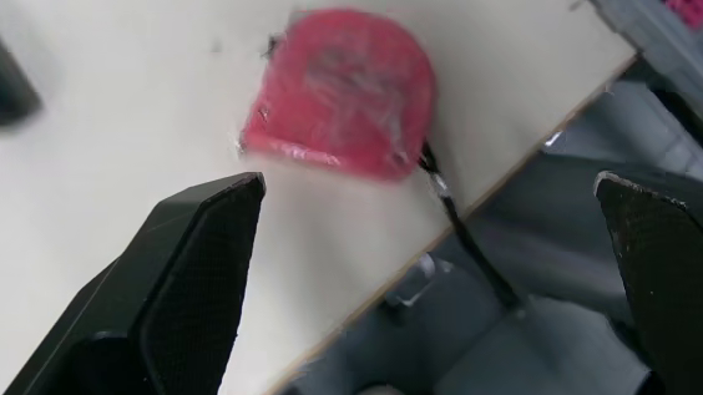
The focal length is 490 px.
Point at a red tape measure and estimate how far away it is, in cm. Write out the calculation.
Pixel: (344, 96)
Opposite edges: (265, 73), (431, 110)
Size in the image = sqrt((431 - 265)^2 + (110 - 73)^2) = 170 px
Physical size: about 5.7 cm
Distance from the camera = focal length * physical size / size in the image = 490 * 5.7 / 170 = 16.4 cm
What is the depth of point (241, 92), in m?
0.172
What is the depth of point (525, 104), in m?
0.191
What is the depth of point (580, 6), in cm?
20.4
